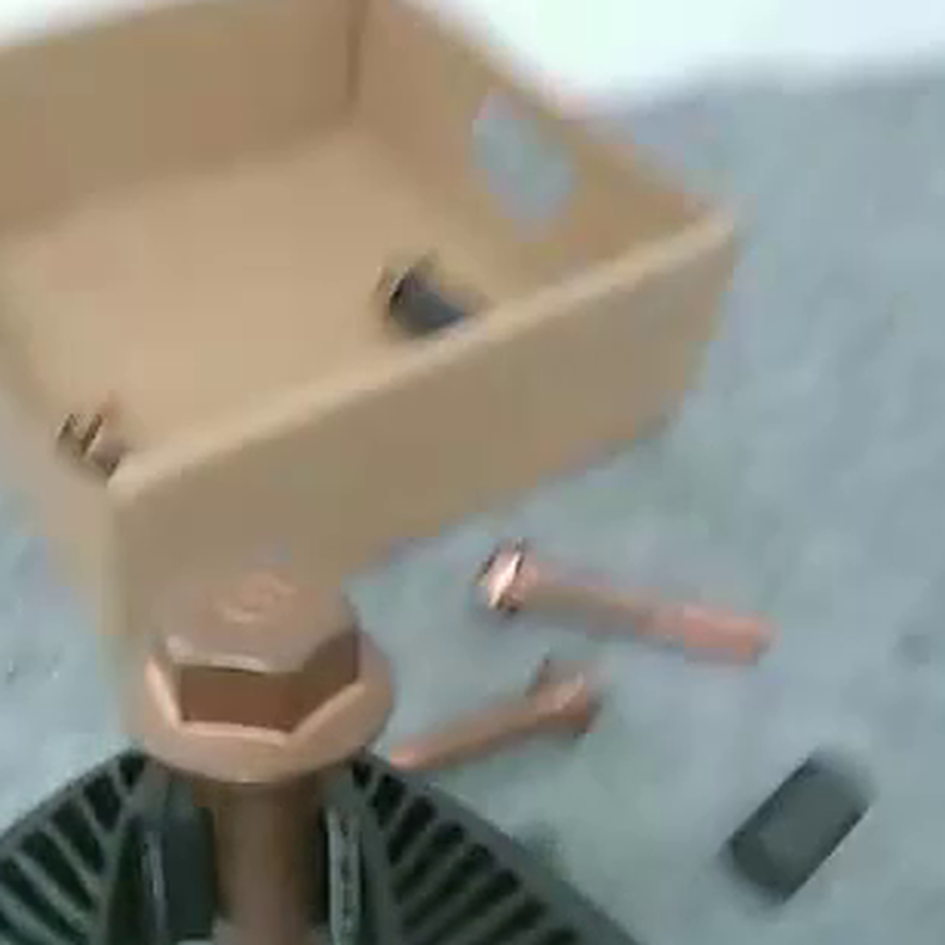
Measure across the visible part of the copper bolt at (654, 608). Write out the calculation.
Real size ≈ 7.7 cm
Edge pixels: (480, 571), (771, 633)
Apparent size = √((771 − 480)² + (633 − 571)²) = 298 px
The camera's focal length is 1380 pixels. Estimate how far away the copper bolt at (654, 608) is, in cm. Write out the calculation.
Depth = focal length × real size / apparent size = 1380 × 7.7 / 298 = 35.7 cm
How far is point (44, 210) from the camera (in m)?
0.462
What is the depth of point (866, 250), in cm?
48.5
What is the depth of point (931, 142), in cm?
53.3
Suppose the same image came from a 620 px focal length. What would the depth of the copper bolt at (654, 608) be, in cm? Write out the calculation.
Depth = focal length × real size / apparent size = 620 × 7.7 / 298 = 16.0 cm
